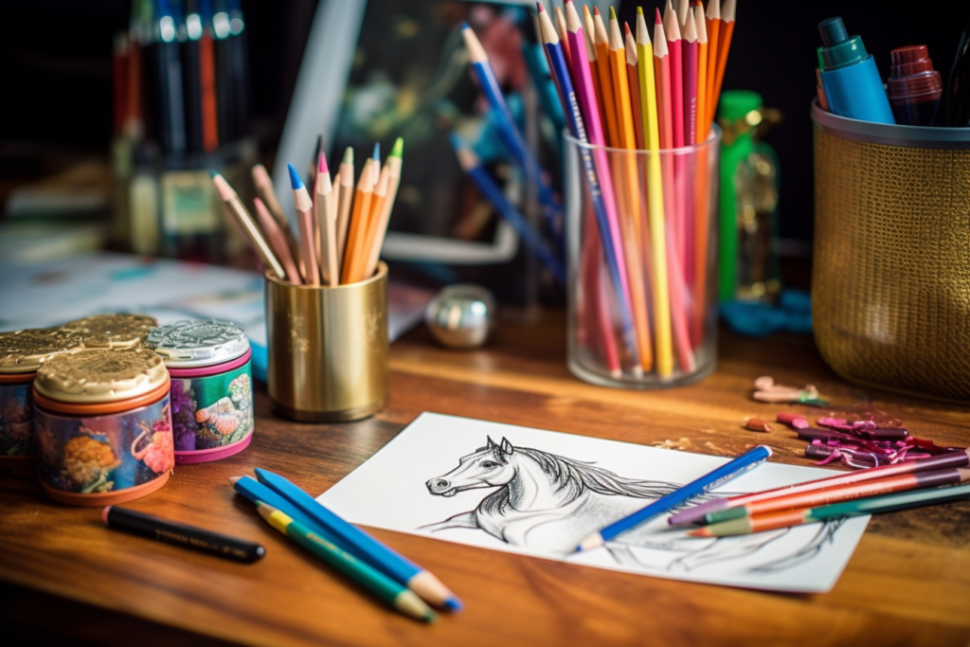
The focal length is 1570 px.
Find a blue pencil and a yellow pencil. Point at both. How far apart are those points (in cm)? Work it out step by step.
Blue pencil: pixel (511, 129), depth ≈ 80.5 cm
Yellow pencil: pixel (654, 202), depth ≈ 74.6 cm
Difference in the image plane ≈ 7.9 cm
Depth difference = 80.5 − 74.6 = 5.9 cm
Total distance = √(difference in the image plane² + depth difference²) = √(7.9² + 5.9²) = 9.9 cm
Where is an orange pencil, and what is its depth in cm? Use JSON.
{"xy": [630, 190], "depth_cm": 74.9}
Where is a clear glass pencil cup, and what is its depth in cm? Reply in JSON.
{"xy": [641, 261], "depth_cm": 76.1}
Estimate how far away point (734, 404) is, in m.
0.75
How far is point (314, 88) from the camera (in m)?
0.91
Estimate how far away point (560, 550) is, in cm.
63.5
